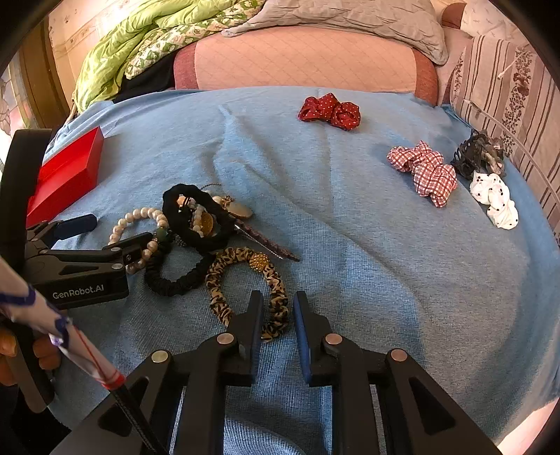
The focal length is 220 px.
[request] Give the depth of point x=305, y=408 relative to the camera.
A. 5.2 cm
B. 8.9 cm
[reply] B
[request] Give the depth of point x=132, y=328 relative to the camera.
A. 11.4 cm
B. 55.0 cm
C. 5.2 cm
D. 25.0 cm
[reply] A
[request] Give the depth of point x=444, y=303 relative to the camera.
A. 6.8 cm
B. 11.7 cm
C. 4.0 cm
[reply] B
[request] Give the depth of point x=213, y=291 relative to the camera.
A. 12.1 cm
B. 21.6 cm
C. 6.8 cm
[reply] A
[request] Give the depth of point x=417, y=348 relative to the camera.
A. 9.8 cm
B. 4.9 cm
[reply] A
[request] Give the depth of point x=372, y=116 relative to the camera.
A. 52.1 cm
B. 30.3 cm
[reply] B
[request] Quick sanity check: point x=140, y=337 more than 6 cm out from the camera?
A. Yes
B. No
[reply] A
